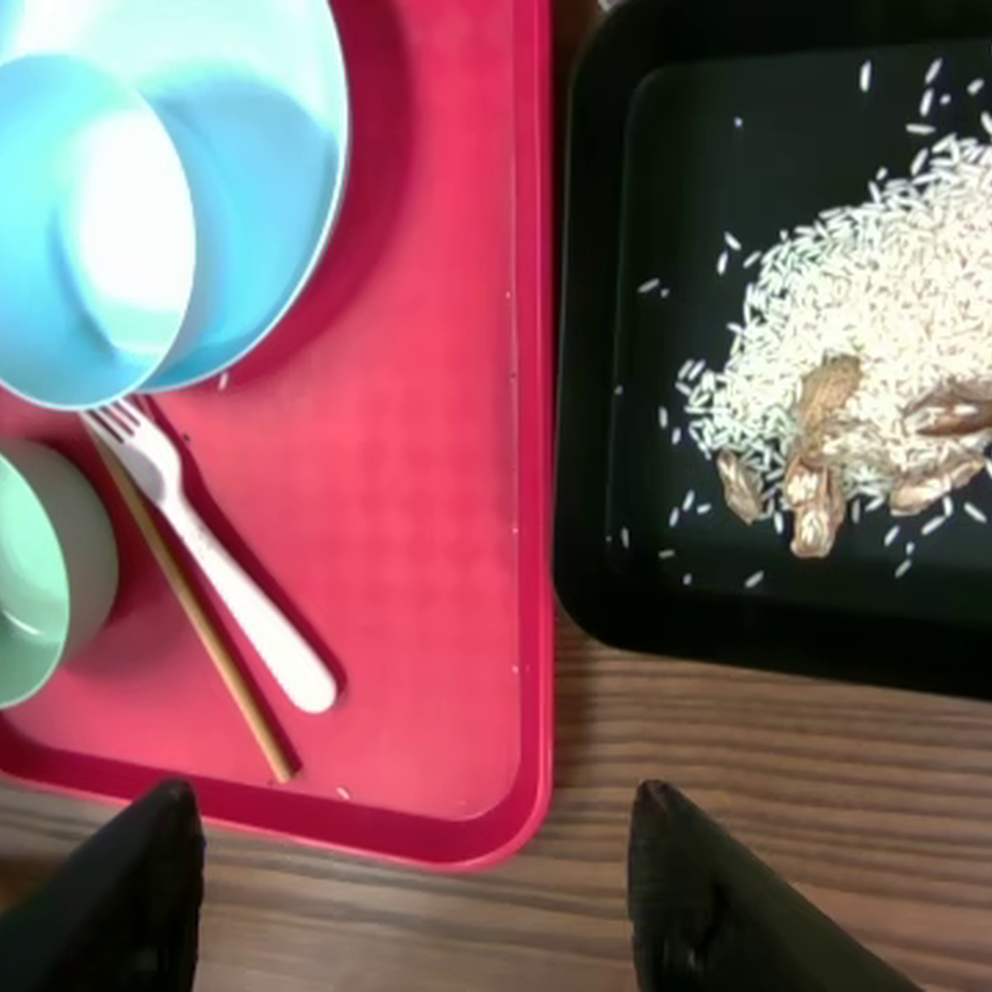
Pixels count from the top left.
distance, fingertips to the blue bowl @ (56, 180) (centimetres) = 34
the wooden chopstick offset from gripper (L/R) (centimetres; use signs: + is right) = -8
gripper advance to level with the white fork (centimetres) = 27
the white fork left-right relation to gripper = left
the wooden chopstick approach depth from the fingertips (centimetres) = 24
